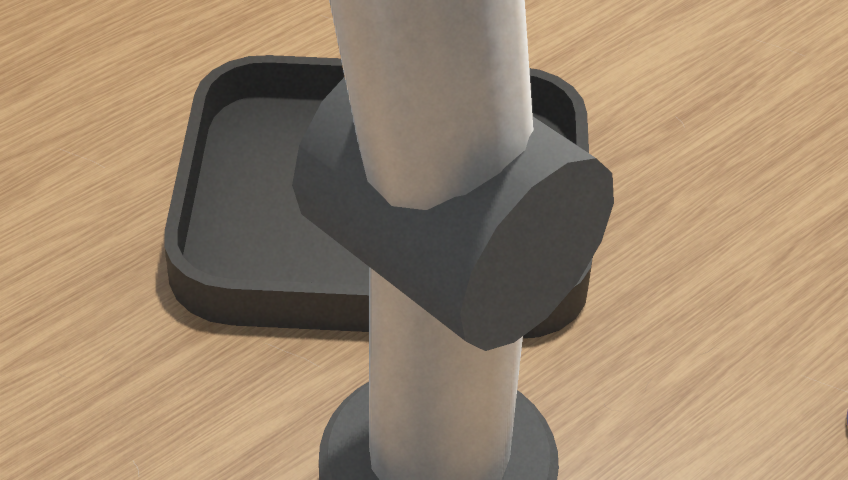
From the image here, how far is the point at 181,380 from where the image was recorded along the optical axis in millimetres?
750

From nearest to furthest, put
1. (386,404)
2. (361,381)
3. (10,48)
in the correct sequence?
(386,404) → (361,381) → (10,48)

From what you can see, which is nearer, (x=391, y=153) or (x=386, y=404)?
(x=391, y=153)

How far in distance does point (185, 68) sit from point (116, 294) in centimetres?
17.6

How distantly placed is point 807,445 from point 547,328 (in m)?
0.133

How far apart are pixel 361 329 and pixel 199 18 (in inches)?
10.37

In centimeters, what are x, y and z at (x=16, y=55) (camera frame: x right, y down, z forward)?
(-23.3, -10.6, 91.4)

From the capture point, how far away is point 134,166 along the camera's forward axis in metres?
0.852

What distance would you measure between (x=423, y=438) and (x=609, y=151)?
29.1 centimetres

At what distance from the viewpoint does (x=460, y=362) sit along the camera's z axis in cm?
59.4

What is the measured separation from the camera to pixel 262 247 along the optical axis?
808 mm

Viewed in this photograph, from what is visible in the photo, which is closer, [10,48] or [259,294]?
[259,294]

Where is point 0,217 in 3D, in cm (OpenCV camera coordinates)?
(-21.8, -1.2, 82.2)

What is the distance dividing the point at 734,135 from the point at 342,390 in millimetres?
279

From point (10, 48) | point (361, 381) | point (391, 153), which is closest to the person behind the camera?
point (391, 153)

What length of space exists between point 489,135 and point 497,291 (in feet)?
0.200

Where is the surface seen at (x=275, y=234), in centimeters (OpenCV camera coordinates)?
(-7.6, -0.3, 81.5)

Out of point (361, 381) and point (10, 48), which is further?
point (10, 48)

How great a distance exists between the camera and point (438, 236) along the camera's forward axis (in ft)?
1.739

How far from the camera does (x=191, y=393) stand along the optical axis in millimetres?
745

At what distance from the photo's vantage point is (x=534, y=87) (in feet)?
2.878

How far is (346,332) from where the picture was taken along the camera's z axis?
774mm

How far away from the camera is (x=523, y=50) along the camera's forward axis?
50.6cm
